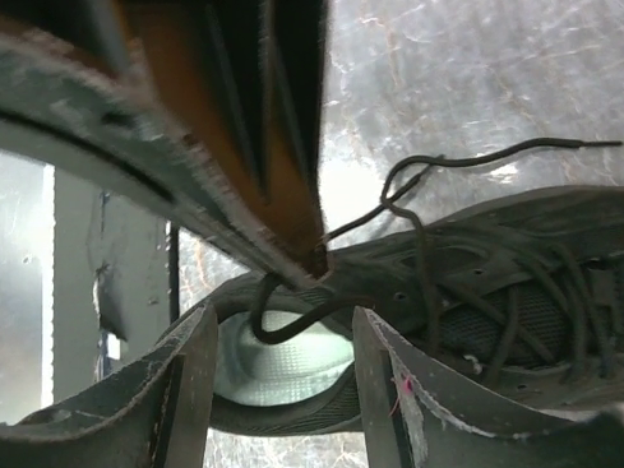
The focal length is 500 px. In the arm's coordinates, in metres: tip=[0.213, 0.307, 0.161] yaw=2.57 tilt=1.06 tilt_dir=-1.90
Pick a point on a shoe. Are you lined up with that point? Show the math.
Shoe: at (558, 296)
Going straight down, the gripper lands at: (332, 323)
Error right in the image ≈ 0.079 m
Error up in the image ≈ 0.009 m
Image right, in the arm's axes = (cos(yaw), sin(yaw)) = (cos(2.57), sin(2.57)) = (-0.841, 0.541)
Image up, in the arm's axes = (-sin(yaw), cos(yaw)) = (-0.541, -0.841)
Move = error right · image right + error up · image up = 0.079 · (-0.841, 0.541) + 0.009 · (-0.541, -0.841) = (-0.071, 0.035) m
Goal = tip + move = (0.213, 0.307) + (-0.071, 0.035) = (0.142, 0.342) m
Length of the move = √((-0.071)² + 0.035²) = 0.079 m
Lined up (within 0.02 m)? 0.079 ≥ 0.02, so no
